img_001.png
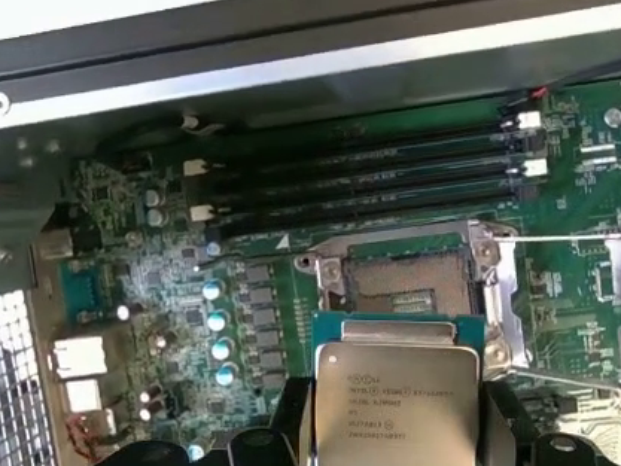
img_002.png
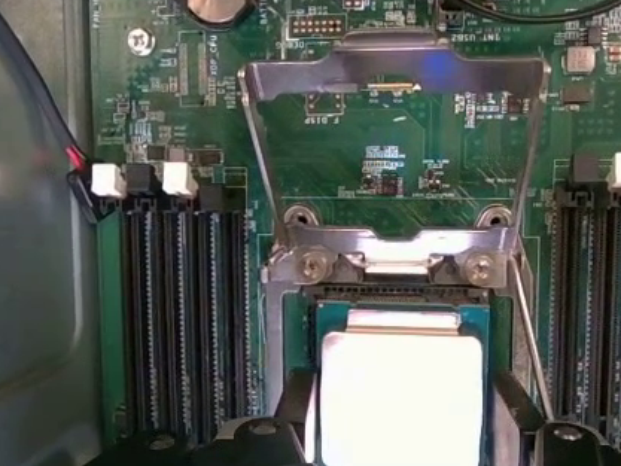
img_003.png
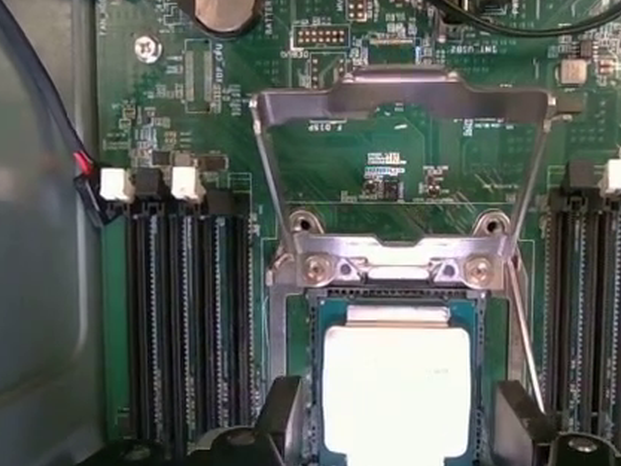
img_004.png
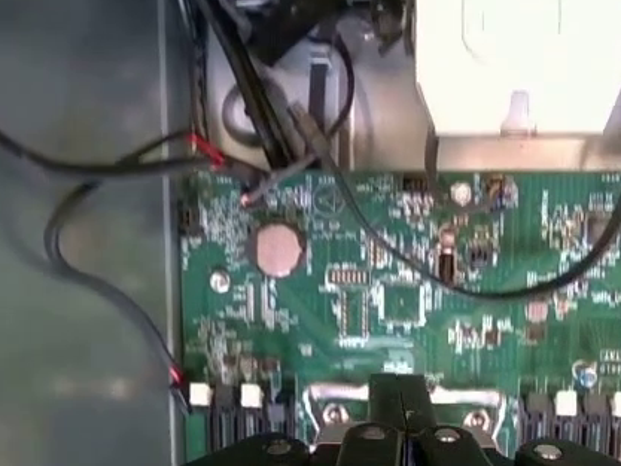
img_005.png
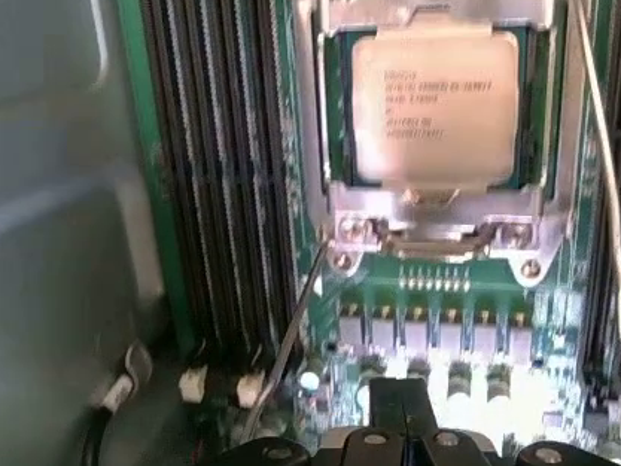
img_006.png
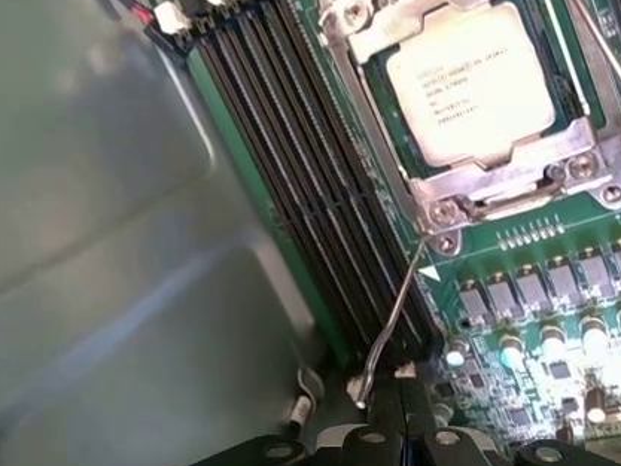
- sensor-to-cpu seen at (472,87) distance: 17.4 centimetres.
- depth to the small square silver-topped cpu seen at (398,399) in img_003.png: 16.9 centimetres.
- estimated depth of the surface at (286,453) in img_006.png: 10.2 centimetres.
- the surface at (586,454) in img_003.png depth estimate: 9.7 centimetres.
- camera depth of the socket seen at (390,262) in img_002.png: 16.3 centimetres.
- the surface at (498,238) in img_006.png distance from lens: 19.7 centimetres.
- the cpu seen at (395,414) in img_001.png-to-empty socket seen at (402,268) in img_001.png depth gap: 12.7 centimetres.
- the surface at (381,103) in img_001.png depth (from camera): 25.4 centimetres.
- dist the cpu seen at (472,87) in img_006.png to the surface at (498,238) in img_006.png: 5.4 centimetres.
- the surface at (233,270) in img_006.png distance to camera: 21.4 centimetres.
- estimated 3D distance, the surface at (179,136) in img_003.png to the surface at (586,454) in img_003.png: 13.9 centimetres.
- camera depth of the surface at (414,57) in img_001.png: 11.8 centimetres.
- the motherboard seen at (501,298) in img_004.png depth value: 20.7 centimetres.
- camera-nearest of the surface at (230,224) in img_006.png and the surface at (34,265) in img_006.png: The surface at (34,265) in img_006.png.
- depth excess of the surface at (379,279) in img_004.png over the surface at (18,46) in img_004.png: 7.4 centimetres.
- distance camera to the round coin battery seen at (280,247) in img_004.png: 23.0 centimetres.
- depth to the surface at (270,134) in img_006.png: 21.0 centimetres.
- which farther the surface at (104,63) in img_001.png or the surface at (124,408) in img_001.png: The surface at (124,408) in img_001.png.
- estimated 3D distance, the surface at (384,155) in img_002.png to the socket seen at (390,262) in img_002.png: 3.1 centimetres.
